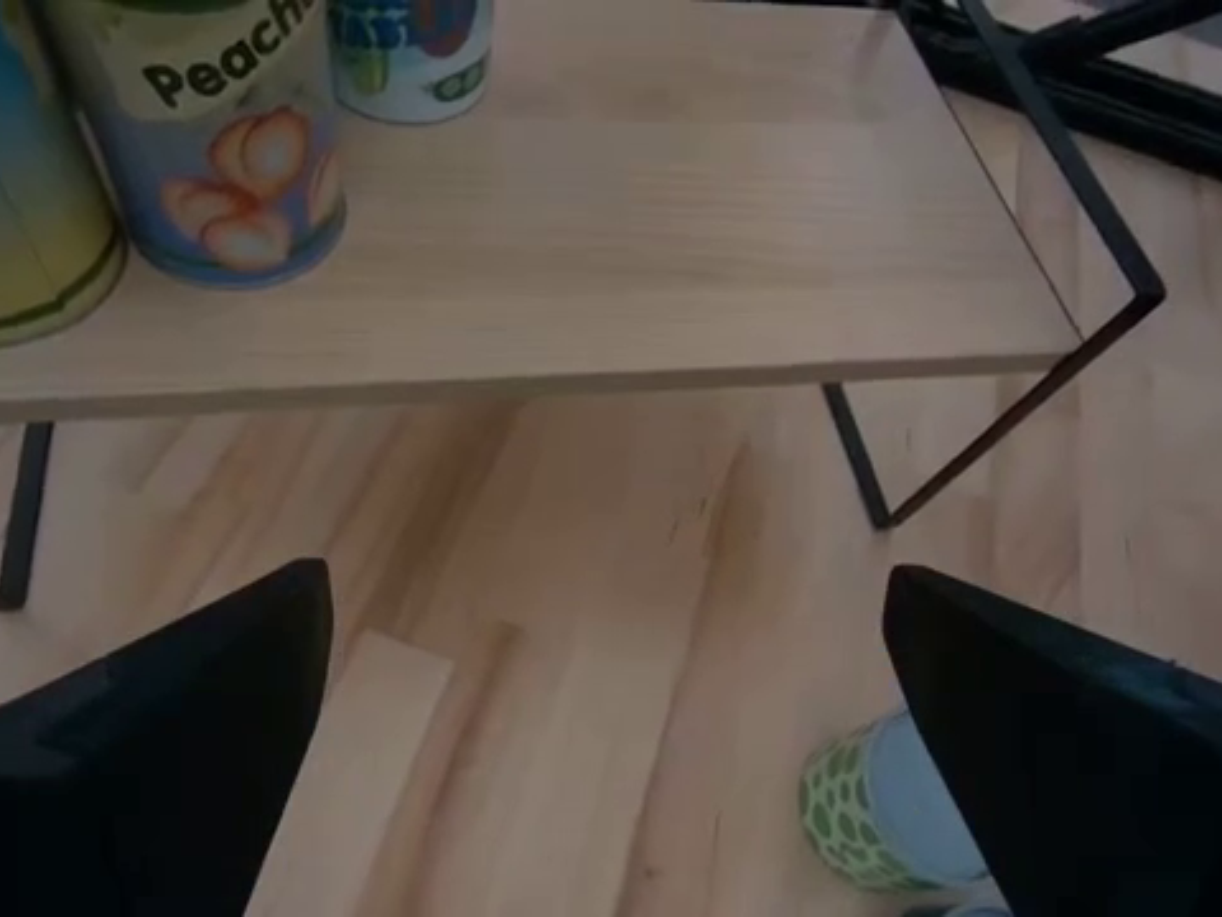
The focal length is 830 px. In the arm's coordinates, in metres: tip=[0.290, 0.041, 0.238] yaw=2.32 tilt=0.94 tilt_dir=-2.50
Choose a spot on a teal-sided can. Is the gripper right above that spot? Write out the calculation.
Teal-sided can: at (199, 72)
Where the gripper would land: (493, 868)
Gap right in the image ~ -0.089 m
Gap up in the image ~ 0.135 m
Image right, in the arm's axes = (cos(yaw), sin(yaw)) = (cos(2.32), sin(2.32)) = (-0.681, 0.732)
Image up, in the arm's axes = (-sin(yaw), cos(yaw)) = (-0.732, -0.681)
Move = gap right * image right + gap up * image up = -0.089 * (-0.681, 0.732) + 0.135 * (-0.732, -0.681) = (-0.038, -0.157) m
Target = tip + move = (0.290, 0.041) + (-0.038, -0.157) = (0.252, -0.116) m
Length of the move = sqrt((-0.038)**2 + (-0.157)**2) = 0.162 m
Lined up (within 0.02 m)? 0.162 >= 0.02, so no
